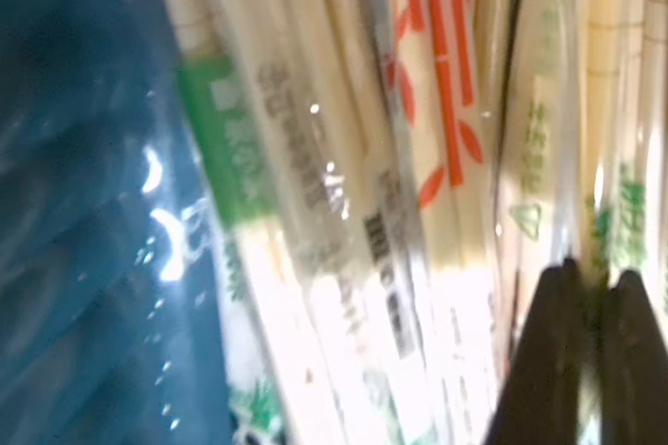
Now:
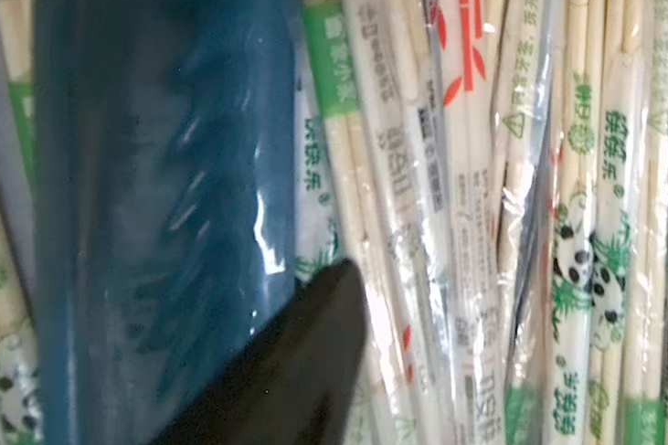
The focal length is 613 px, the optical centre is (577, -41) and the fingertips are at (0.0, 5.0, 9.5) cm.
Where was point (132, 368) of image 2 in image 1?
out of view
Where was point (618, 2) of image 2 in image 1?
out of view
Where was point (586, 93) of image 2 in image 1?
[638, 194]
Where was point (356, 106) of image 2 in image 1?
[273, 210]
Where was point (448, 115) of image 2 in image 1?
[424, 222]
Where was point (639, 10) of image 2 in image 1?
out of view
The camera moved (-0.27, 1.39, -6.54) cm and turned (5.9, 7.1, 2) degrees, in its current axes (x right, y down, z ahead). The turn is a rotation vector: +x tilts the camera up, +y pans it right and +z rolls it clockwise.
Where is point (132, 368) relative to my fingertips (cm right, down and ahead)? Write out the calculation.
Match in image 1: out of view, so can't triangulate
Depth ≈ 11.9 cm
Right of the camera ≈ -8.7 cm
Down from the camera ≈ 7.5 cm
Offset = (right, down, depth) - fingertips = (-8.7, 7.5, 11.9) - (0.0, 5.0, 9.5) = (-8.7, 2.5, 2.4) cm
Between the fingers? no
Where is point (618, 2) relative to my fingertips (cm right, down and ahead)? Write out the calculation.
Match in image 1: out of view, so can't triangulate
Depth ≈ 15.6 cm
Right of the camera = (x - centre x) * depth / focal length = (618 - 577) * 15.6 / 613 = 1.0 cm
Down from the camera = (y - centre y) * depth / focal length = (2 - (-41)) * 15.6 / 613 = 1.1 cm
Offset = (right, down, depth) - fingertips = (1.0, 1.1, 15.6) - (0.0, 5.0, 9.5) = (1.0, -3.9, 6.1) cm
Between the fingers? no
